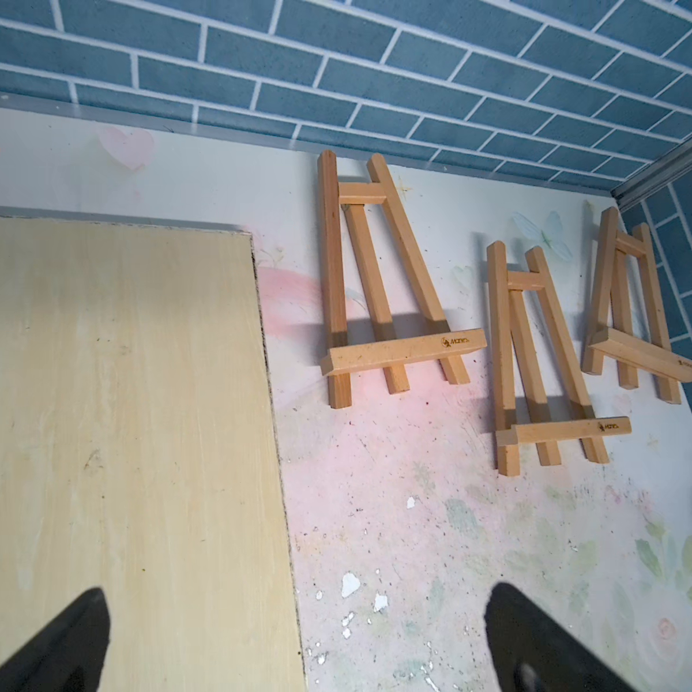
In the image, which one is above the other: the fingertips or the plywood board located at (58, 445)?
the plywood board located at (58, 445)
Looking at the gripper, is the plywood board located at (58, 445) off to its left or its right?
left
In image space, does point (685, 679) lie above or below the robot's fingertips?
below
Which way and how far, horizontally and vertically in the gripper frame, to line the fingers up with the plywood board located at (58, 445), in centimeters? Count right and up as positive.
-18.5, -9.6
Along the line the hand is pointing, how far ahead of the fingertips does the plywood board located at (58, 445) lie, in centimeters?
18.1
